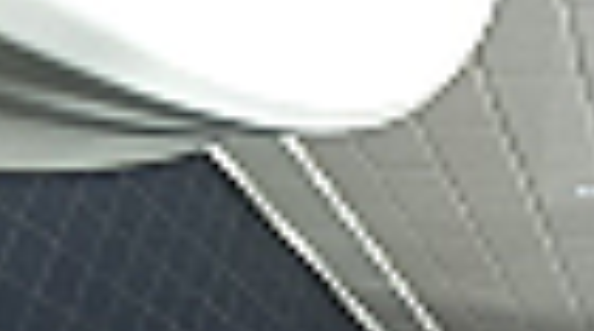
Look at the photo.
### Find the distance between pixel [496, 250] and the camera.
around 94.4 centimetres

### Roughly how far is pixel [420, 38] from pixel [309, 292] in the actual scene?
around 95.1 centimetres

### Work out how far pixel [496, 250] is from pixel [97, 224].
around 48.0 centimetres

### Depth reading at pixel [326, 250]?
around 108.0 centimetres

